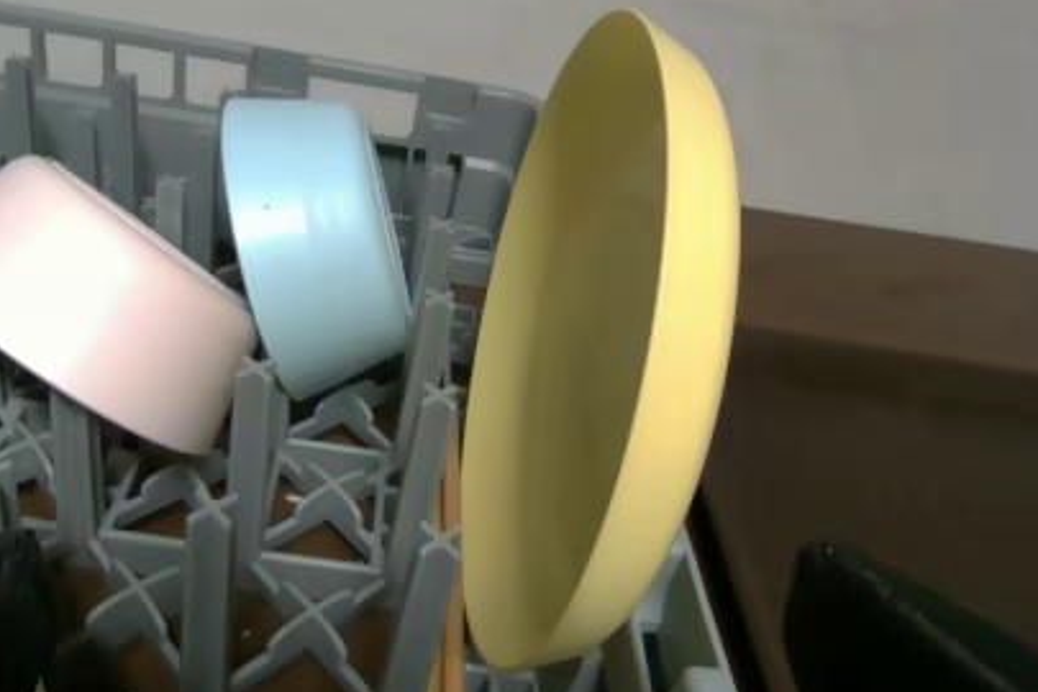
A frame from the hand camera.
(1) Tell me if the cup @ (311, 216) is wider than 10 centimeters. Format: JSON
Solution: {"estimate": false}
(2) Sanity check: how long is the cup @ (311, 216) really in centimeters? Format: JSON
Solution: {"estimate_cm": 10.1}
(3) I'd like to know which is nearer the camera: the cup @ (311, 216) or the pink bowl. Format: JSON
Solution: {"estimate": "pink bowl"}
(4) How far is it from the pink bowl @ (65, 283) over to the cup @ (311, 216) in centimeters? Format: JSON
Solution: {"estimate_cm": 7.9}
